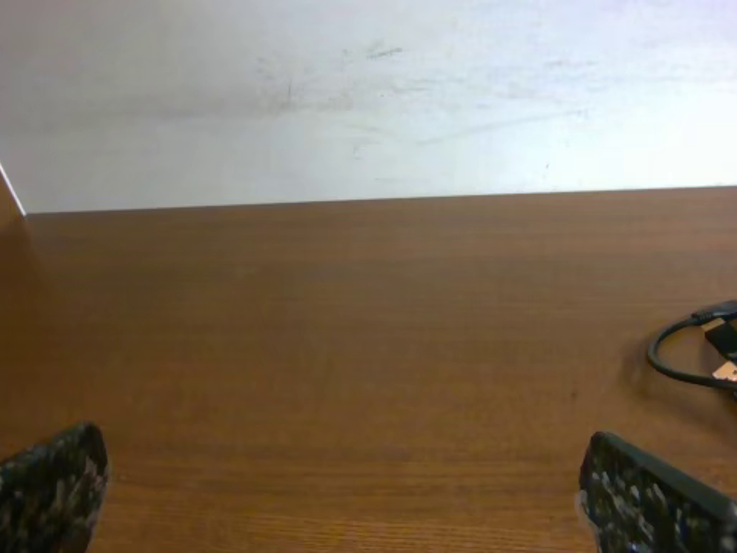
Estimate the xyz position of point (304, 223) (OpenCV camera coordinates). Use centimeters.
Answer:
(-7.6, -6.3, 59.4)

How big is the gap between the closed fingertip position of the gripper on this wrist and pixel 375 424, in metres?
0.236

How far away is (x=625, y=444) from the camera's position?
8.5cm

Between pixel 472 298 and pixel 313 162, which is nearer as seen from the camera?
pixel 472 298

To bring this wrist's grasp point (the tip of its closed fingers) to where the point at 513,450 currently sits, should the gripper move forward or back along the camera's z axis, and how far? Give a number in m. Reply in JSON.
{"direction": "forward", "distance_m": 0.203}

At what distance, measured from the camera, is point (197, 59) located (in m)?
0.566

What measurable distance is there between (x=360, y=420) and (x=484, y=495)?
0.299ft

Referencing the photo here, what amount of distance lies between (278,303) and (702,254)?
0.394m

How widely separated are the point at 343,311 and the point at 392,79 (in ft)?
0.934

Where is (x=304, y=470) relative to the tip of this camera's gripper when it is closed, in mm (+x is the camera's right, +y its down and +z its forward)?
(-35, 82, 201)

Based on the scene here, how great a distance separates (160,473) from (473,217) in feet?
1.358

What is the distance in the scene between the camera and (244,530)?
0.873 ft

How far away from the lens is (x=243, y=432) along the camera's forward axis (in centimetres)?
32.6

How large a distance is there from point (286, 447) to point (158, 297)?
0.243m

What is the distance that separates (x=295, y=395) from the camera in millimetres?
352

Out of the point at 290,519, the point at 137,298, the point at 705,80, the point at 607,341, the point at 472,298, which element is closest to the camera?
the point at 290,519

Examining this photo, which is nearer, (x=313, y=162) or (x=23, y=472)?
(x=23, y=472)

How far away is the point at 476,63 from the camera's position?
1.786 feet

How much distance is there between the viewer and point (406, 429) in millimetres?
317

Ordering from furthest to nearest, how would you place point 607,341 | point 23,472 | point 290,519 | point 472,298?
1. point 472,298
2. point 607,341
3. point 290,519
4. point 23,472

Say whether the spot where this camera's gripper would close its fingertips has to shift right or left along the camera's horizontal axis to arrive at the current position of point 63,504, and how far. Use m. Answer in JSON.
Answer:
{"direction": "left", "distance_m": 0.046}

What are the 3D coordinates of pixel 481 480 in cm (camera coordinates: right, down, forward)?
(6.4, 11.5, 28.3)

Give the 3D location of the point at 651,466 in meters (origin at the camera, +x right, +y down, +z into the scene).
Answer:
(0.044, 0.029, 0.077)

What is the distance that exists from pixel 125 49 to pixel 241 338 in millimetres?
393

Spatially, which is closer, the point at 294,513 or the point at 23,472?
the point at 23,472

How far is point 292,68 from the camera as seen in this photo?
563mm

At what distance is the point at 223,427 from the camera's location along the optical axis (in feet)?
1.082
